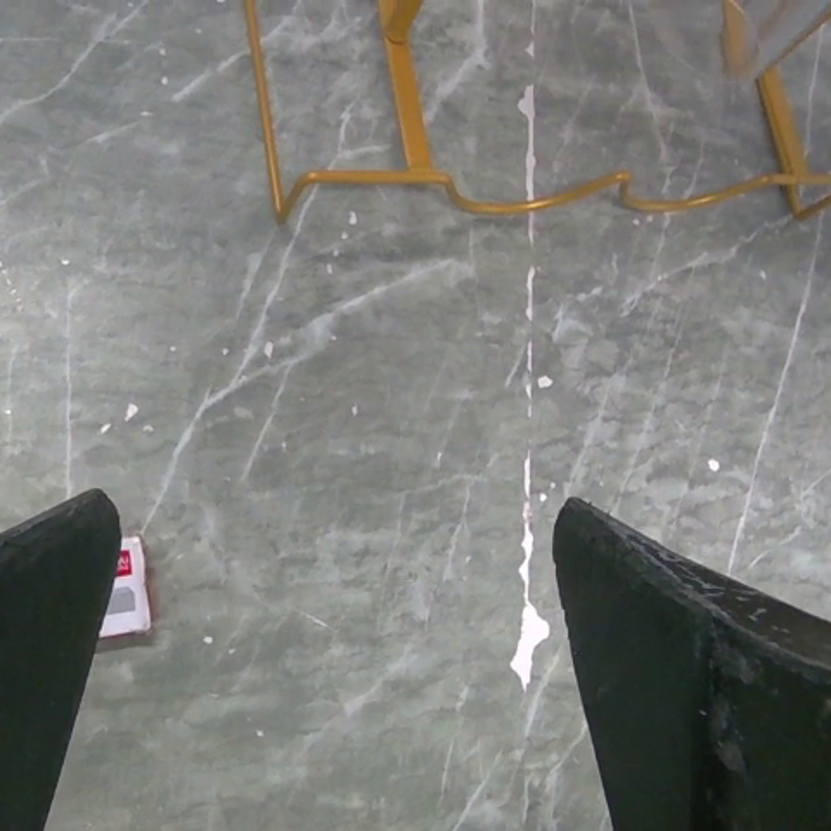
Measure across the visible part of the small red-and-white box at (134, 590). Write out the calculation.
True size ≈ 3.2 cm
Edge pixels: (124, 634), (144, 551)
Size in the image = √((144 - 124)² + (634 - 551)²) = 85 px
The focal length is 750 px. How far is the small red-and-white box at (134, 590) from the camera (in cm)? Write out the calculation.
Depth = focal length · true size / size in the image = 750 · 3.2 / 85 = 28.2 cm
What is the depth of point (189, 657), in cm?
30.6
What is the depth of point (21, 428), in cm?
30.4
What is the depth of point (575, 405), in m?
0.390
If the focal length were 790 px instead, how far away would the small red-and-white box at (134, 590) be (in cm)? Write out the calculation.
Depth = focal length · true size / size in the image = 790 · 3.2 / 85 = 29.7 cm
